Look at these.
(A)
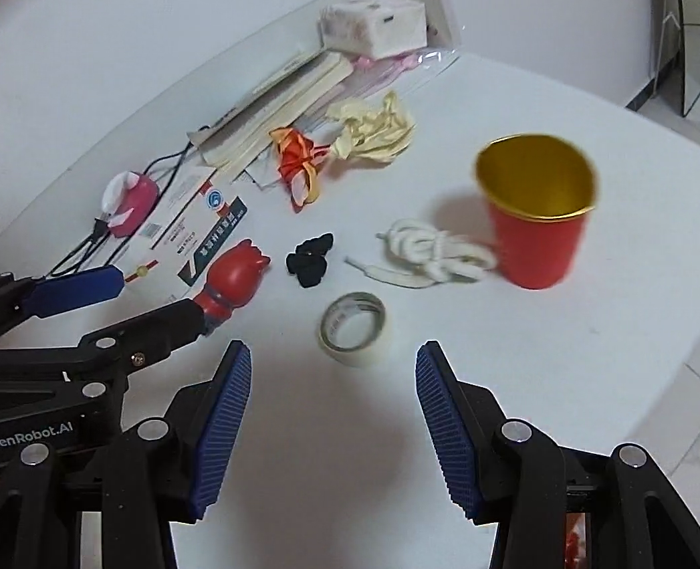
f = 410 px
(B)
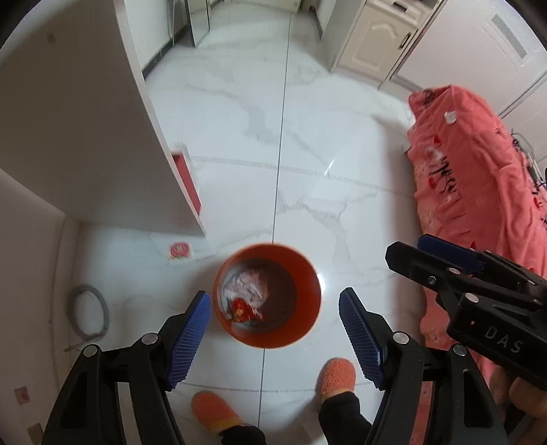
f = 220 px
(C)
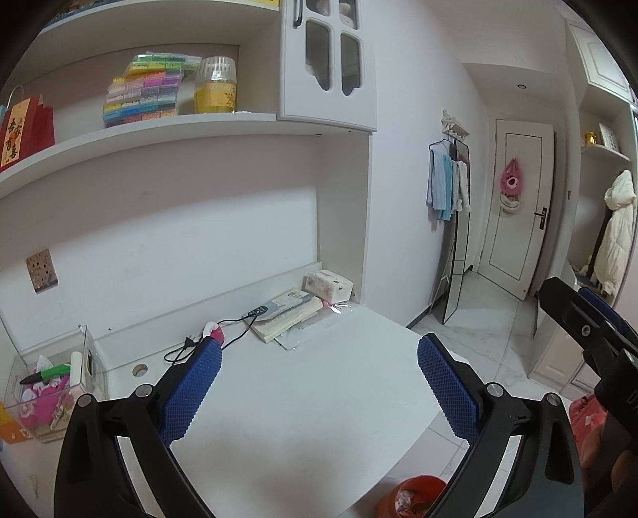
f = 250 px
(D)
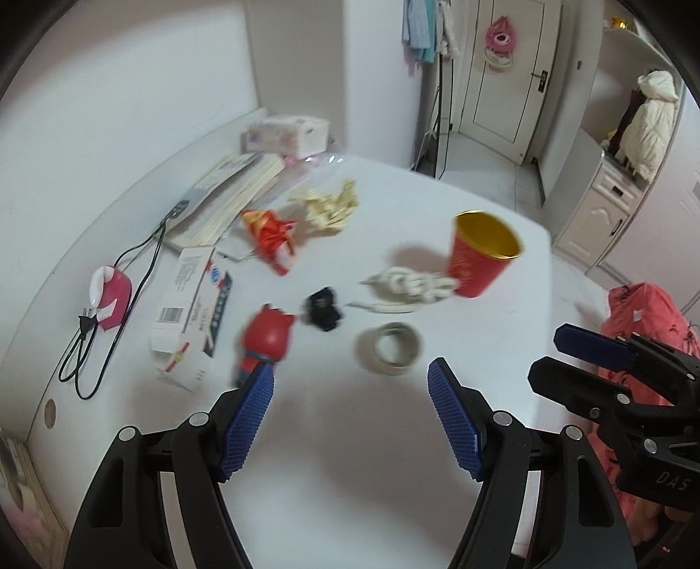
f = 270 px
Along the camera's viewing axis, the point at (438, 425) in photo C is 101cm out.
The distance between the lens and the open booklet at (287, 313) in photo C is 68cm.
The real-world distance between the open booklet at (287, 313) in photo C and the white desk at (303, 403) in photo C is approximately 28cm.
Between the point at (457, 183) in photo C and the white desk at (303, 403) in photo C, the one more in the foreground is the white desk at (303, 403) in photo C.
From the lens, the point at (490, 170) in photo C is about 220cm away.
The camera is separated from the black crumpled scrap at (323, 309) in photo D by 27cm.
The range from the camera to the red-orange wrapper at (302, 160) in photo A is 37cm.
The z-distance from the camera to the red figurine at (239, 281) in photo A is 32cm.
